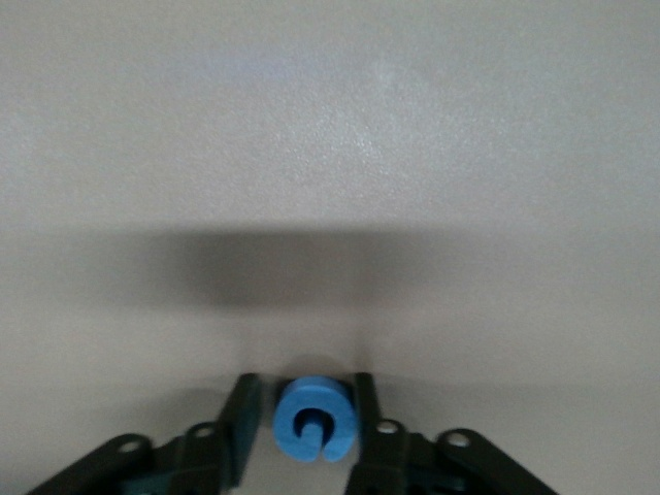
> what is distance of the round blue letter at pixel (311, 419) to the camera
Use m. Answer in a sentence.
The round blue letter at pixel (311, 419) sits 0.145 metres from the camera.
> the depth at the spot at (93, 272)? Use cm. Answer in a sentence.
The range from the camera to the spot at (93, 272) is 14.7 centimetres.
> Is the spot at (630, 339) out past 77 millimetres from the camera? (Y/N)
Y
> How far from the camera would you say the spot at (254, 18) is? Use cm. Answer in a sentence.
From the lens, the spot at (254, 18) is about 13.7 centimetres away.
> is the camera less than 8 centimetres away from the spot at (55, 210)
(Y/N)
N
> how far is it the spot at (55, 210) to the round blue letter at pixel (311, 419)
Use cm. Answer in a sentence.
The estimated distance from the round blue letter at pixel (311, 419) to the spot at (55, 210) is 12.1 centimetres.
